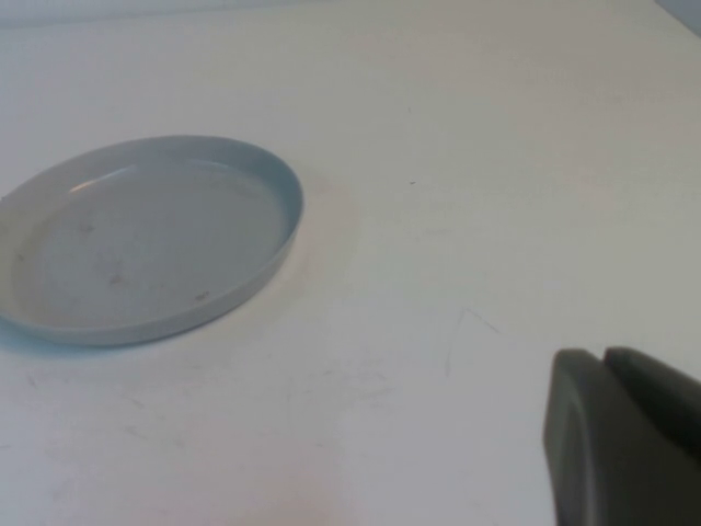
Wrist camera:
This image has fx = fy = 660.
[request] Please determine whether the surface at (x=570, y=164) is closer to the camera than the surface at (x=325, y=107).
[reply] Yes.
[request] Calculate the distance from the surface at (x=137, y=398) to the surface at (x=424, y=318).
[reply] Approximately 5.6 inches.
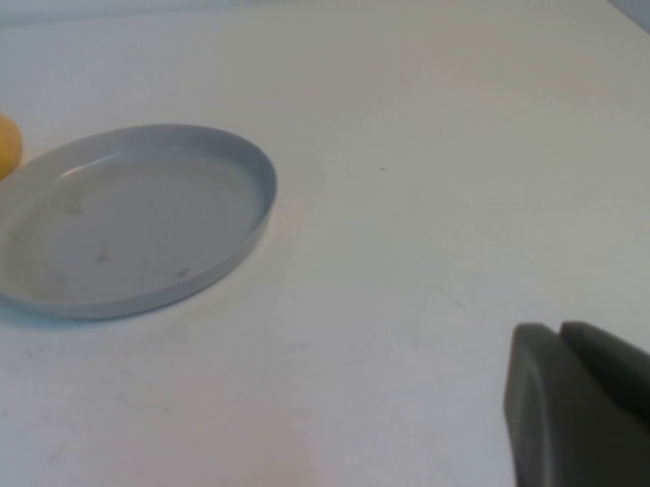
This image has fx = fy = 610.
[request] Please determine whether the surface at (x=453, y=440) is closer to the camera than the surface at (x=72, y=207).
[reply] Yes.
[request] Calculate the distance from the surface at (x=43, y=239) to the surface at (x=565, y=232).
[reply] Approximately 12.5 inches.
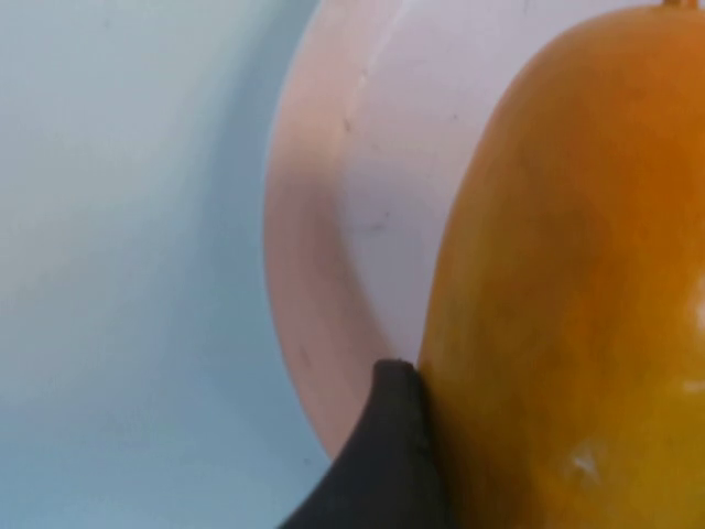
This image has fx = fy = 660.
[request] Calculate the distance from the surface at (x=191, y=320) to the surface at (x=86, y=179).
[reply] Approximately 2.0 inches.
